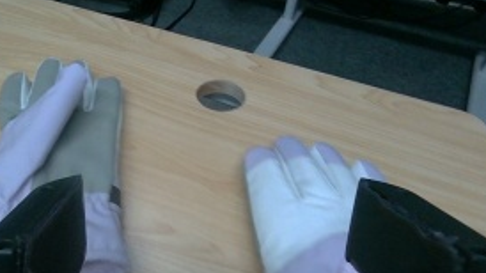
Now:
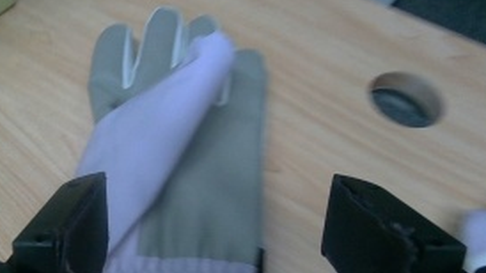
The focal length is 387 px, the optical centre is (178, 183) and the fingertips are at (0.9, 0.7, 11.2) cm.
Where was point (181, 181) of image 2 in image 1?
[59, 153]
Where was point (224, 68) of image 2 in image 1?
[77, 81]
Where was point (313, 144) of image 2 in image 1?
[158, 130]
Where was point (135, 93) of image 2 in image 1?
[25, 109]
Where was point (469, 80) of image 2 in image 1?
[261, 79]
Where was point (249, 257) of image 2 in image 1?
[104, 190]
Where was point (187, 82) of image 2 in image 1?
[54, 95]
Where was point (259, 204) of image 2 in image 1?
[114, 164]
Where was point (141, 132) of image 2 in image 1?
[28, 125]
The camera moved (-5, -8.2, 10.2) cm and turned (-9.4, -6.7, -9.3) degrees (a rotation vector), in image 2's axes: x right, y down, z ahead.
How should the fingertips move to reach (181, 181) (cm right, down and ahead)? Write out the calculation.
Match in image 1: (59, 153)
Lens distortion: small
Without the rotation = (59, 153) rotated by (9.4, 6.7, 9.3) degrees = (116, 74)
Shift in y = 74 - 181 = -107 px
Pixels from centre = 74 - 183 = -109 px
Depth = (focal length · move down - pixels from centre · move ahead) / shift = (387 · (-8.2) - (-109) · 10.2) / (-107) = (-3173.4 - (-1111.8)) / (-107) = -2061.6 / (-107) = 19.3 cm
Right of the camera = (x - centre x) · depth / focal length = (181 - 178) · 19.3 / 387 = 0.1 cm
Down from the camera = (y - centre y) · depth / focal length = (181 - 183) · 19.3 / 387 = -0.1 cm
From the fingertips = (right, down, depth) - fingertips = (0.1, -0.1, 19.3) - (0.9, 0.7, 11.2) = (-0.8, -0.8, 8.1) cm
If I closed now, would that point be between the fingertips? no
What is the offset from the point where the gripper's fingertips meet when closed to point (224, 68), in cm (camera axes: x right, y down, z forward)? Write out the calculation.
Match in image 1: (77, 81)
Lens distortion: small
Without the rotation = (77, 81) rotated by (9.4, 6.7, 9.3) degrees = (143, 0)
Shift in x = 143 - 224 = -81 px
Pixels from centre = 143 - 178 = -35 px
Depth = (focal length · move right - pixels from centre · move ahead) / shift = (387 · (-5) - (-35) · 10.2) / (-81) = (-1935 - (-357)) / (-81) = -1578 / (-81) = 19.5 cm
Right of the camera = (x - centre x) · depth / focal length = (224 - 178) · 19.5 / 387 = 2.3 cm
Down from the camera = (y - centre y) · depth / focal length = (68 - 183) · 19.5 / 387 = -5.8 cm
From the fingertips = (right, down, depth) - fingertips = (2.3, -5.8, 19.5) - (0.9, 0.7, 11.2) = (1.4, -6.5, 8.3) cm
If I closed now, would that point be between the fingertips? no
